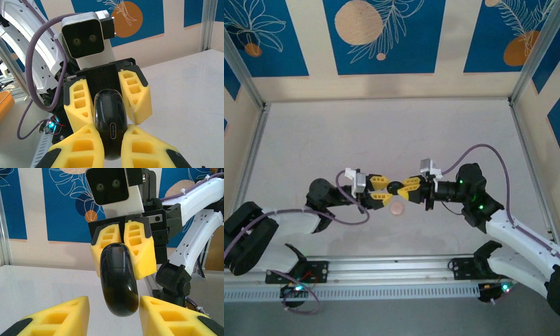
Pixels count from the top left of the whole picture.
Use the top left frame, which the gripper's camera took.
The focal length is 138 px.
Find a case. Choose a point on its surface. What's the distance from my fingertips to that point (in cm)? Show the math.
Where the fingertips would meet: at (113, 133), depth ≈ 9.4 cm
Case: at (109, 112), depth ≈ 8.0 cm
Ahead = object depth − fingertip depth = 8.0 − 9.4 = -1.4 cm
Right of the fingertips ≈ -0.2 cm
Down from the fingertips ≈ -1.7 cm
Total distance = √(ahead² + right² + down²) = √((-1.4)² + (-0.2)² + (-1.7)²) = 2.2 cm
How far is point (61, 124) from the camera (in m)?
0.456
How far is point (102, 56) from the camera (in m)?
0.186
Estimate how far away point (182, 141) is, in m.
0.333
